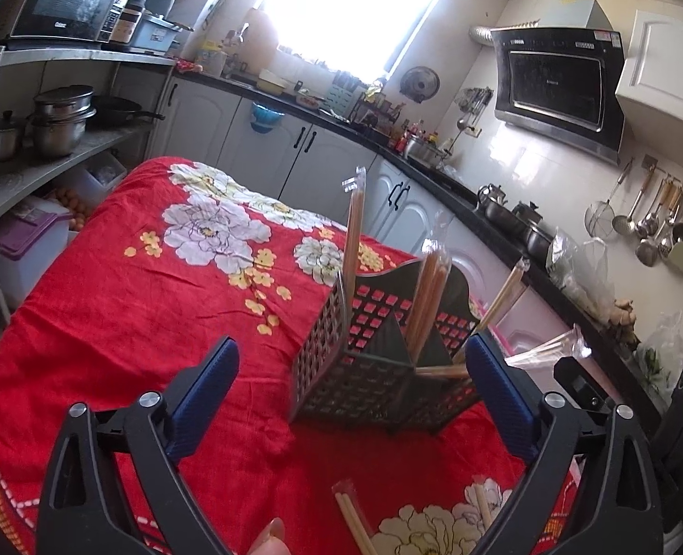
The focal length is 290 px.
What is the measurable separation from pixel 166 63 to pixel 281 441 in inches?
61.18

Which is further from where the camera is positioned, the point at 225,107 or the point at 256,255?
the point at 225,107

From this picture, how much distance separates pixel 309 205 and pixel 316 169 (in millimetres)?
220

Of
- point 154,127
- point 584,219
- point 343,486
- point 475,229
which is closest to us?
point 343,486

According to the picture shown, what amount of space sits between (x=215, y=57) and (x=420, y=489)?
6.681 feet

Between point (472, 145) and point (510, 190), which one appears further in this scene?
point (472, 145)

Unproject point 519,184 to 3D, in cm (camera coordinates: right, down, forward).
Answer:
(93.4, -47.8, 125.9)

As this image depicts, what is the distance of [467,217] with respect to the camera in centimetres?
83.9

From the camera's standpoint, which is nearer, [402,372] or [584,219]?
[402,372]

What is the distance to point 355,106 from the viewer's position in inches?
70.83

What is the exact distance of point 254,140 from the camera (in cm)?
136.1

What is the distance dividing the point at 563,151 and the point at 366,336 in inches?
57.02

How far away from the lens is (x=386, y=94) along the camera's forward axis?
179.9 centimetres

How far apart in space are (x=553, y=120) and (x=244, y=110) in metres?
1.566

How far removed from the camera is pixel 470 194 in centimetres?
122.8

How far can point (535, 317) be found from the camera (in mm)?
571

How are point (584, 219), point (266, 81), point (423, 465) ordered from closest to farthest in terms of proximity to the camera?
point (423, 465) < point (584, 219) < point (266, 81)

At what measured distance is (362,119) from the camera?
1.793 m

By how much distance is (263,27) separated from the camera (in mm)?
1354

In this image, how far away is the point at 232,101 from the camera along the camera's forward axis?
1211mm

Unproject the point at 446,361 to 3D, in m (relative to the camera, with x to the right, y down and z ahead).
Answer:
(0.092, 0.074, 0.236)

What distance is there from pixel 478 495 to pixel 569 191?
4.330 ft

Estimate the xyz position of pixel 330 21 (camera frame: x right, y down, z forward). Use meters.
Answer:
(-0.090, -1.823, 1.477)
